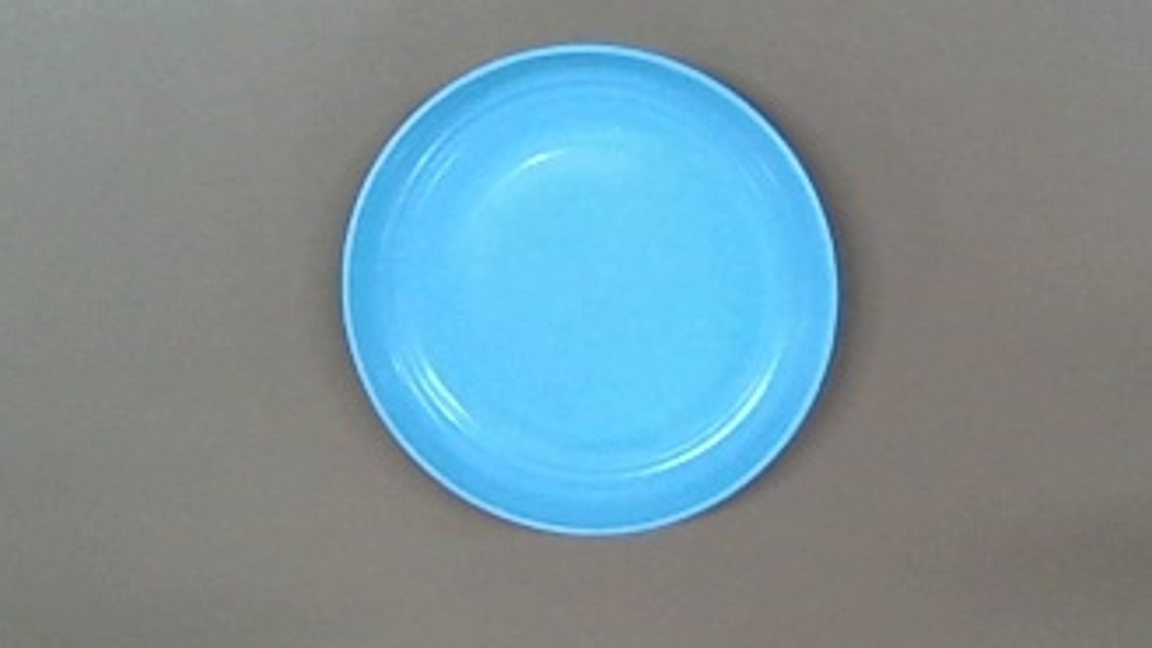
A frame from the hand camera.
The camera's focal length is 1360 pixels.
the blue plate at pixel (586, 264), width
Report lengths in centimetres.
Approx. 20 centimeters
